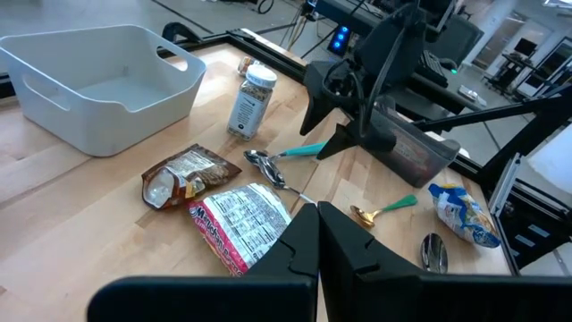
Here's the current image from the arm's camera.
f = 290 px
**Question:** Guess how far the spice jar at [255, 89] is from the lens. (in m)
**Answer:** I'd estimate 0.409 m.

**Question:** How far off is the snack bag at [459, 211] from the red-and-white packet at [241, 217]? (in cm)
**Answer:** About 34.8 cm.

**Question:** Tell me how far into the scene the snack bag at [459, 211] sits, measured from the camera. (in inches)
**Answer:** 17.3 in.

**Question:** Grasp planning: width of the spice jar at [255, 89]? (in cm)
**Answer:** Around 4.5 cm across.

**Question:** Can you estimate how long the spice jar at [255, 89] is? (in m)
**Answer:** Best guess, 0.111 m.

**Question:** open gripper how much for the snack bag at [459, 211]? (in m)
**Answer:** Close to 0.053 m.

